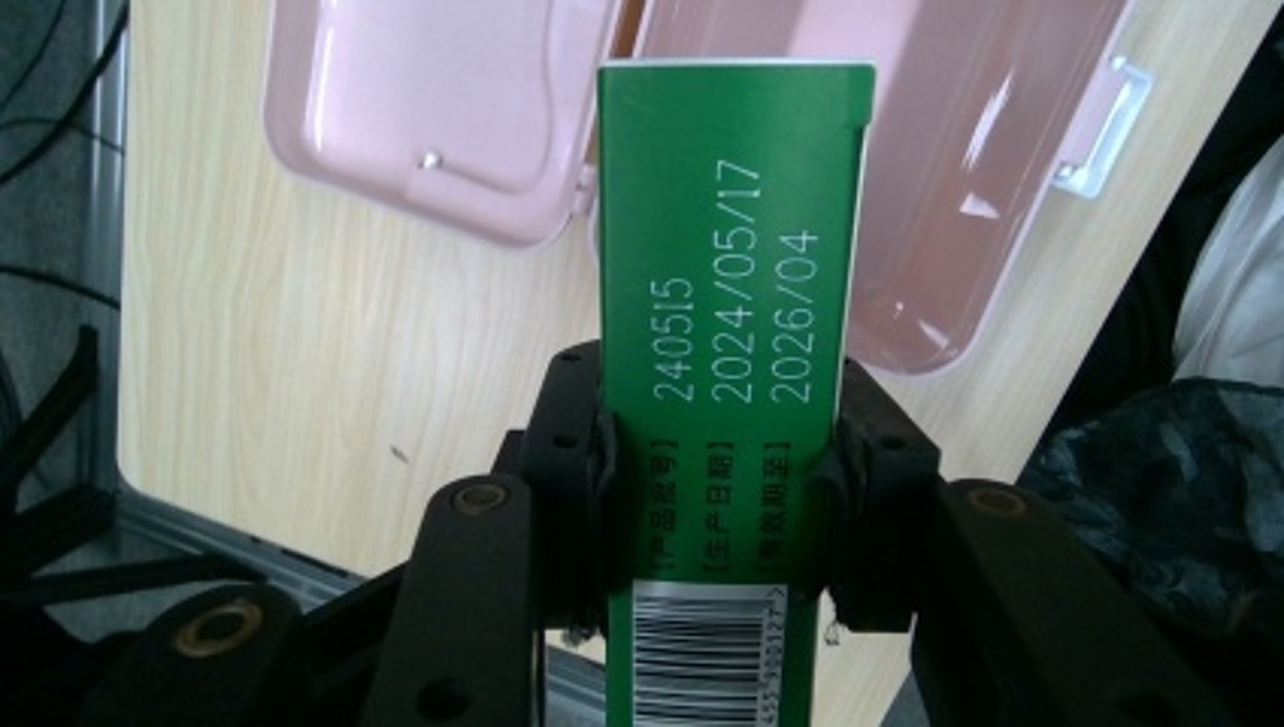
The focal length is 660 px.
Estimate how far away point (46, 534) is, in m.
1.205
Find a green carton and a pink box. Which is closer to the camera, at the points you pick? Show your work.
Green carton: pixel (731, 349), depth ≈ 7.9 cm
Pink box: pixel (970, 195), depth ≈ 35.4 cm
Depths: 7.9 < 35.4
Closer to the camera: green carton
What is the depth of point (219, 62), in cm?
39.6
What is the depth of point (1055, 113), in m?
0.337
